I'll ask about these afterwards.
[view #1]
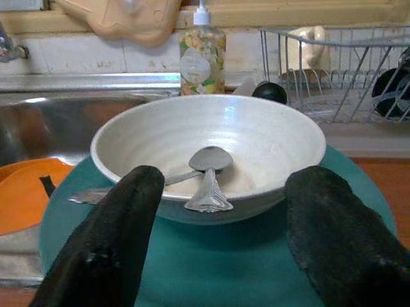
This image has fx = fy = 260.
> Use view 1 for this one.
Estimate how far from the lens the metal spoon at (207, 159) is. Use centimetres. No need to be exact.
Depth: 23 cm.
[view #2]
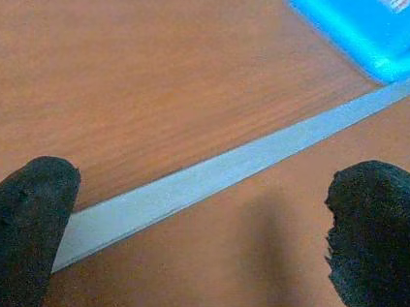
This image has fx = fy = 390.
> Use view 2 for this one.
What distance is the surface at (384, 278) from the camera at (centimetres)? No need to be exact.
8 cm.
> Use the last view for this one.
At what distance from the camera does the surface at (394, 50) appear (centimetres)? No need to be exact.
Close to 30 cm.
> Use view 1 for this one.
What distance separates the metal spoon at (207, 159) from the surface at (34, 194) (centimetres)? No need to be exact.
It's about 36 cm.
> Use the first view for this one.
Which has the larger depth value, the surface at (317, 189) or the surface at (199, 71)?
That would be the surface at (199, 71).
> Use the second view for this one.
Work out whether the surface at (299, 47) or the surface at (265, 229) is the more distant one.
the surface at (299, 47)
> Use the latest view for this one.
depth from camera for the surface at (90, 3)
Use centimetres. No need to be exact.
Roughly 20 cm from the viewpoint.
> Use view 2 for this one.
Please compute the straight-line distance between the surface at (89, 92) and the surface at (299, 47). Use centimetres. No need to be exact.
That's roughly 17 cm.
